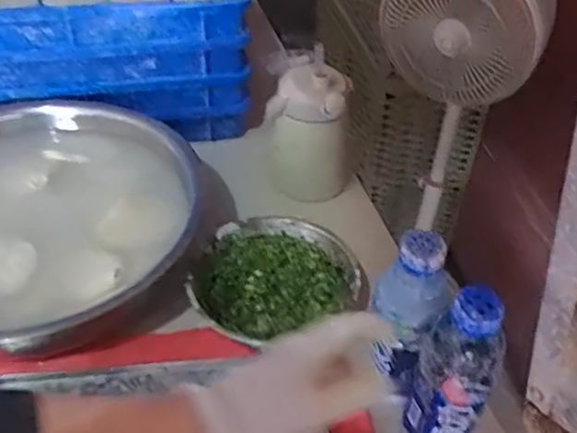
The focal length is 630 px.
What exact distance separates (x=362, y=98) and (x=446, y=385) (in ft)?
3.422

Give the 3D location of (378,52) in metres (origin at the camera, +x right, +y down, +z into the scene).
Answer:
(0.199, -0.360, 1.389)

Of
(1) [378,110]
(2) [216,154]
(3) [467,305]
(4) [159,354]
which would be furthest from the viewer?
(1) [378,110]

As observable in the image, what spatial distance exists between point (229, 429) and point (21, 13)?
605mm

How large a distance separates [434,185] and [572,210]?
97.1 centimetres

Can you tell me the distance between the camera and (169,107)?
928mm

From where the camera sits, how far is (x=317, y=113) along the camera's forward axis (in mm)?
820

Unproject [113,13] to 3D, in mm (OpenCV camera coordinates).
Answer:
(-216, -252, 801)

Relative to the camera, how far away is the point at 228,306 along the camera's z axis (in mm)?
726

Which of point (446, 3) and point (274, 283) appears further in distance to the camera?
point (446, 3)

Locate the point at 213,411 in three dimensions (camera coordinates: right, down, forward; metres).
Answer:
(-0.049, 0.128, 0.421)

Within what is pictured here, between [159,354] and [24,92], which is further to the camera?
[24,92]

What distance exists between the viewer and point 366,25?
142.7 centimetres

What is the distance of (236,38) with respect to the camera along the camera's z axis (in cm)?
87.6

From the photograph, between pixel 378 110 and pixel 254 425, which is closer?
pixel 254 425

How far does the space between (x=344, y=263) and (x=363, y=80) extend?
82.1 cm

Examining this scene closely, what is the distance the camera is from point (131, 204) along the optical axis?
75.8 cm

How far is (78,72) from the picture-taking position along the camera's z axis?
2.842 feet

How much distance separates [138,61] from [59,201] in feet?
0.726

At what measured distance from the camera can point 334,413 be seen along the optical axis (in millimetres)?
432

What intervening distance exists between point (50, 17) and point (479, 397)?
66.2 centimetres

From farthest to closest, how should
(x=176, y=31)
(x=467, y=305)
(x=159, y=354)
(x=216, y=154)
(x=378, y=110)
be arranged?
(x=378, y=110) → (x=216, y=154) → (x=176, y=31) → (x=159, y=354) → (x=467, y=305)

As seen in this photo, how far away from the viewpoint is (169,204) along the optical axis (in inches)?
29.88
